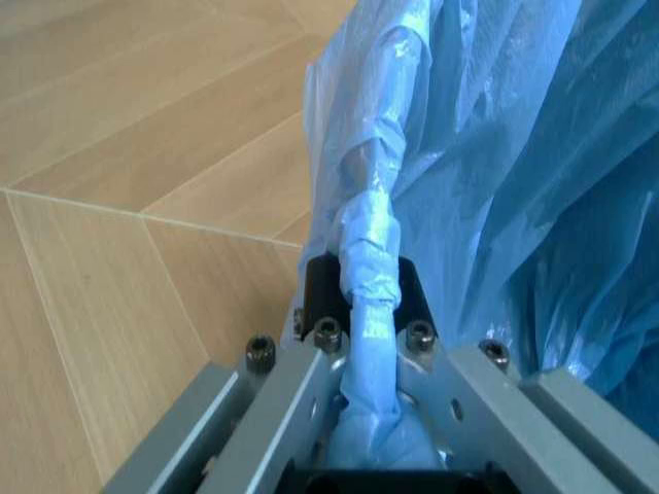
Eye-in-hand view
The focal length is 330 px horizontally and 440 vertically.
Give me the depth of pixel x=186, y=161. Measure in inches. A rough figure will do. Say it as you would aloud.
Twenty-one inches
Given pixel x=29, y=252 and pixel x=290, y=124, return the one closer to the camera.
Pixel x=29, y=252
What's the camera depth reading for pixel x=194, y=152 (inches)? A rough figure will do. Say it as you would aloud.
Twenty-two inches
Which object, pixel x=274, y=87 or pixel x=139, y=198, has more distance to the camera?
Pixel x=274, y=87
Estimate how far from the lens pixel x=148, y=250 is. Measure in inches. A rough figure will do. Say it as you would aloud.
Nineteen inches
